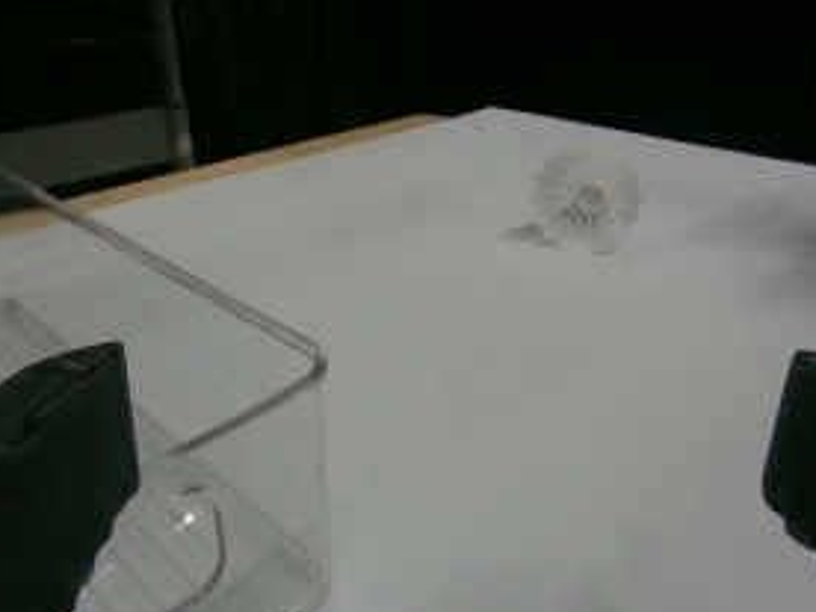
Question: Looking at the white shuttlecock at x=586, y=196, how wide is it, in mm? Return JSON.
Answer: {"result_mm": 62}

Question: Give me the depth of the white shuttlecock at x=586, y=196. In mm, please. Return JSON.
Answer: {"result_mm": 392}

